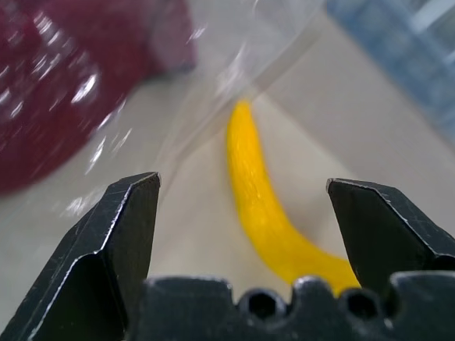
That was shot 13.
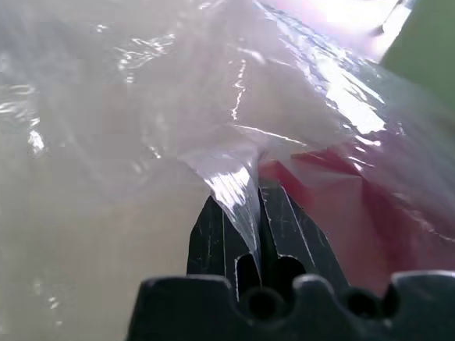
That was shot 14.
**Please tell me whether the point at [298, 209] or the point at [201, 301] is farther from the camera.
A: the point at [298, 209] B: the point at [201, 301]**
A: the point at [298, 209]

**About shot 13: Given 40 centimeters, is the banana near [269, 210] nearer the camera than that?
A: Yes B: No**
A: Yes

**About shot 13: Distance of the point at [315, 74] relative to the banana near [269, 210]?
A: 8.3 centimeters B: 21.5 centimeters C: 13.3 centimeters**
C: 13.3 centimeters

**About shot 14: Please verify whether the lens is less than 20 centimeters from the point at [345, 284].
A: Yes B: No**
A: Yes

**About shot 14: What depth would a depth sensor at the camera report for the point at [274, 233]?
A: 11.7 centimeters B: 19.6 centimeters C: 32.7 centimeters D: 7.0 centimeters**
D: 7.0 centimeters

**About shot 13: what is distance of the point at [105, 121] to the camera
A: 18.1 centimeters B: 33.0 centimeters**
A: 18.1 centimeters

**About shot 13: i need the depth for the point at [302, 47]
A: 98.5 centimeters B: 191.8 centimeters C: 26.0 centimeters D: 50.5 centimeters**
C: 26.0 centimeters

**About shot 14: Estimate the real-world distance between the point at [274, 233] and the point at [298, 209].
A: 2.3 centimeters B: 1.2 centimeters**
B: 1.2 centimeters

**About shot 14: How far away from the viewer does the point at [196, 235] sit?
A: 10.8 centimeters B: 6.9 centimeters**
B: 6.9 centimeters

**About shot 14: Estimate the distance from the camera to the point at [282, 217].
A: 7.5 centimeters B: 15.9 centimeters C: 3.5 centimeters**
A: 7.5 centimeters

